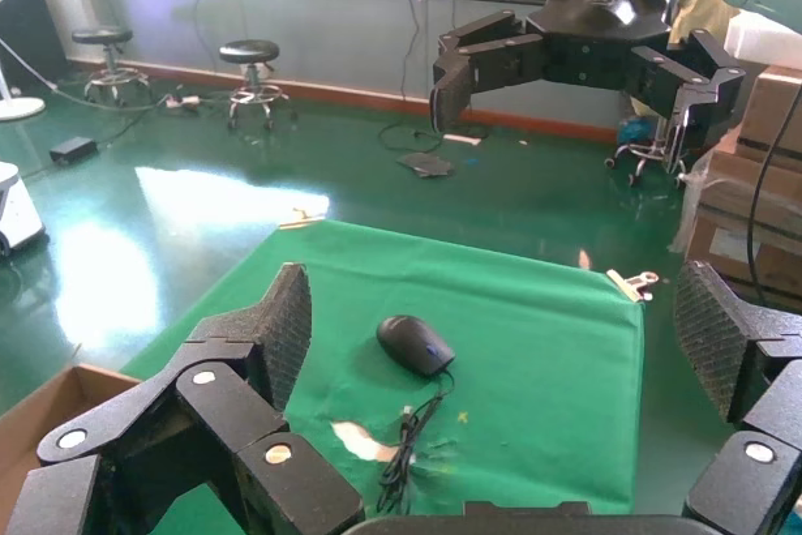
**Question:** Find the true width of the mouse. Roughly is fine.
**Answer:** 6 cm.

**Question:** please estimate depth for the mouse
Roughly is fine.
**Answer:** 69 cm.

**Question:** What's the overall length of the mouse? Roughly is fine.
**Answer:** 10 cm.

